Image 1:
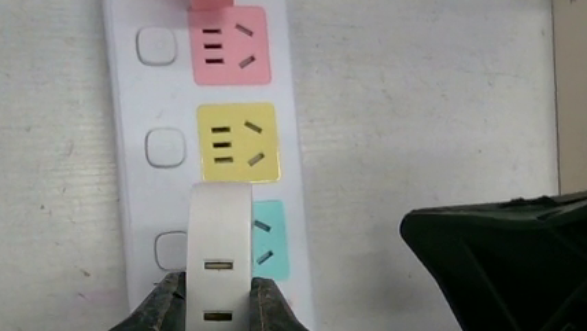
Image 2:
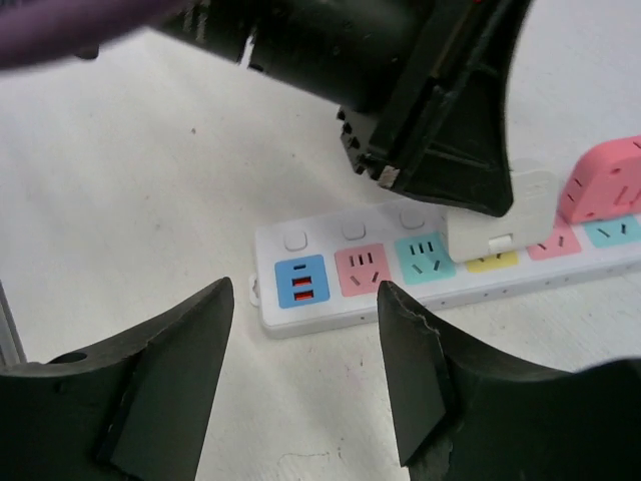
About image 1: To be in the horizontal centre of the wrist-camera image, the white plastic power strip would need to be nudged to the right.
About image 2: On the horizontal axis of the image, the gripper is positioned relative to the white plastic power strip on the left.
